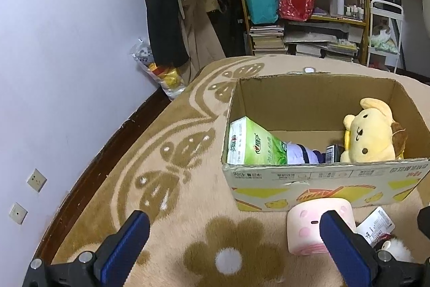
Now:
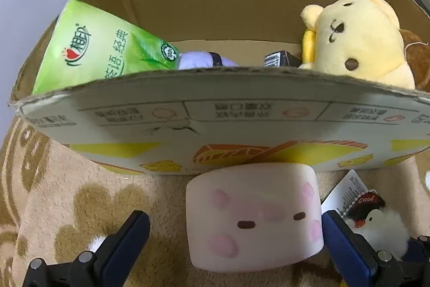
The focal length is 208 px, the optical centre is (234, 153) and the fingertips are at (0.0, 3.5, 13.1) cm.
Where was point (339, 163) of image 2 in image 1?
[365, 199]
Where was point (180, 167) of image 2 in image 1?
[286, 204]
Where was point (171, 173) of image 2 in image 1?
[277, 210]
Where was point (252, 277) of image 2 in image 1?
[321, 265]
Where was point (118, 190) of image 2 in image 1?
[240, 221]
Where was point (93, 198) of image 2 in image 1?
[221, 225]
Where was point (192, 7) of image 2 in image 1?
[281, 111]
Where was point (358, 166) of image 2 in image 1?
[378, 201]
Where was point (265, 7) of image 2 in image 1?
[322, 111]
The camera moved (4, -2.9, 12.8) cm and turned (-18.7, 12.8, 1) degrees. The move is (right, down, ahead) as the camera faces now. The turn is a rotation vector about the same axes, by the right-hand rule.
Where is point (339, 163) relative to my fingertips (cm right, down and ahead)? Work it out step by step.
Same point in image 1: (365, 199)
Lens distortion: too large to triangulate
Estimated depth ≈ 12.4 cm
Right of the camera ≈ 6.9 cm
Down from the camera ≈ 0.7 cm
From the fingertips = (right, down, depth) − fingertips = (6.9, 0.7, 12.4) − (0.0, 3.5, 13.1) = (6.9, -2.8, -0.7) cm
If I closed now, would that point be between the fingertips? no
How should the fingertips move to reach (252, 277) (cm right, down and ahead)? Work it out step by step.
Same point in image 1: (321, 265)
Lens distortion: too large to triangulate
Estimated depth ≈ 12.3 cm
Right of the camera ≈ 1.2 cm
Down from the camera ≈ 8.5 cm
From the fingertips = (right, down, depth) − fingertips = (1.2, 8.5, 12.3) − (0.0, 3.5, 13.1) = (1.2, 5.0, -0.8) cm
If I closed now, would that point be between the fingertips? no
